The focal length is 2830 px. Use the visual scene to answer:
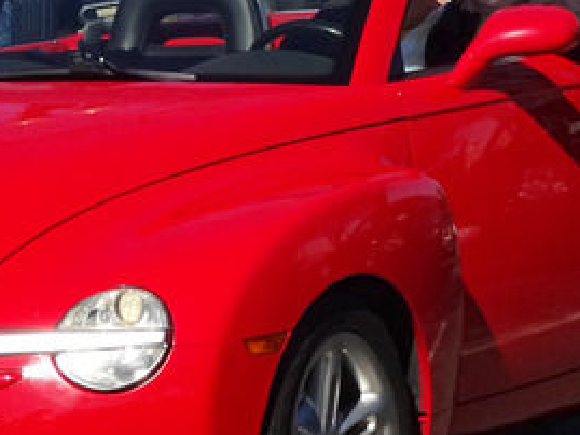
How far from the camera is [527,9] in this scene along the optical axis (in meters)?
6.69

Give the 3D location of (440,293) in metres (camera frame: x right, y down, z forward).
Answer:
(0.33, 0.17, 6.26)

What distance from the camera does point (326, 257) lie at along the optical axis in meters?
5.81

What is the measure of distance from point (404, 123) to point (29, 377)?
1404mm

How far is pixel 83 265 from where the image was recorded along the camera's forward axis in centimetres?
553

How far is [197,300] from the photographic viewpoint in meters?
5.50

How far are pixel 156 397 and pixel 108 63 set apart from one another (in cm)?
147

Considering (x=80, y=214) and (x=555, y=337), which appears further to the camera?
(x=555, y=337)

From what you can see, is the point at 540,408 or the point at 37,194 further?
the point at 540,408

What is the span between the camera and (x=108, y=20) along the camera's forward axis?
6.89 metres

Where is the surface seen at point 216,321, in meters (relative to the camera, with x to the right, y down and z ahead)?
(-0.14, 0.20, 5.50)

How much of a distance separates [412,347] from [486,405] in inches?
20.6

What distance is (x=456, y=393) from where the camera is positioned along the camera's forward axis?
6.56 meters

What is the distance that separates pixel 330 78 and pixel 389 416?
0.87m

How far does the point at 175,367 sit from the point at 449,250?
104 cm

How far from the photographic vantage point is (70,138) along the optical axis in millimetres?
6040

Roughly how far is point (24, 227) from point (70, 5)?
1.41 meters

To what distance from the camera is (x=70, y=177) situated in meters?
5.84

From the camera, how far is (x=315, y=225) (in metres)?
5.82

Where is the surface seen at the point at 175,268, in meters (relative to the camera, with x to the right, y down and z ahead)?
(-0.22, 0.10, 5.53)
